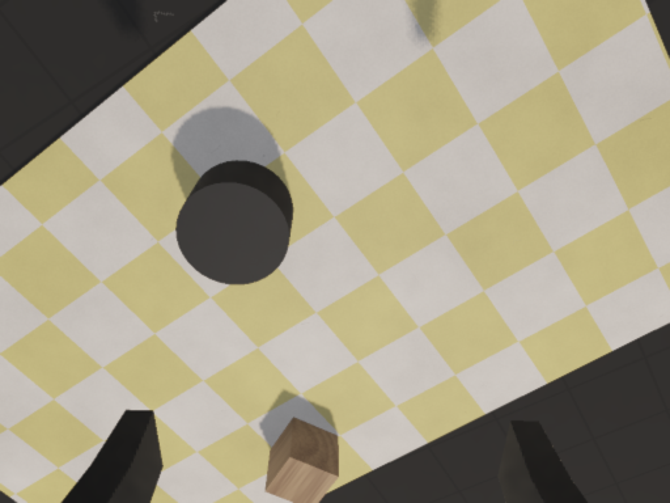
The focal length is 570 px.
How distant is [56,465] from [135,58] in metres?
0.220

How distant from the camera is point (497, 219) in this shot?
0.783ft

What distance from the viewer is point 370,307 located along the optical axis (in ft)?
0.847

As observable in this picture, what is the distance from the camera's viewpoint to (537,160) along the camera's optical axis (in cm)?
22.7

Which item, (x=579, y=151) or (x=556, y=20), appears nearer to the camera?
(x=556, y=20)

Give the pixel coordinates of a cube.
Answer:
(302, 463)

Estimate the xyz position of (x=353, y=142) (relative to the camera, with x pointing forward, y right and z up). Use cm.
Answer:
(22.3, 0.7, 4.3)

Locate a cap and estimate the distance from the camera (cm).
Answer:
(236,223), 21.0 cm

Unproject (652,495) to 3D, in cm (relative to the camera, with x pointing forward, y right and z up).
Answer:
(31.8, 17.8, -13.7)

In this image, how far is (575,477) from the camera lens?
0.312 m

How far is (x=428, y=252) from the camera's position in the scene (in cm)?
24.5

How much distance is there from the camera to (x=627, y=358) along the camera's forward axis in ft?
0.901

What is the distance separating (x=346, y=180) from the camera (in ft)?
0.756

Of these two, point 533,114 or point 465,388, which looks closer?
point 533,114

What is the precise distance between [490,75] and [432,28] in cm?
2.8

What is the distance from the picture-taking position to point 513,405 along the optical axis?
0.288 meters

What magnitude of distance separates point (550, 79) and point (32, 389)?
10.75 inches

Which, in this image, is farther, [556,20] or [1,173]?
[1,173]

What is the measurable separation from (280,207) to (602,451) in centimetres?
22.4
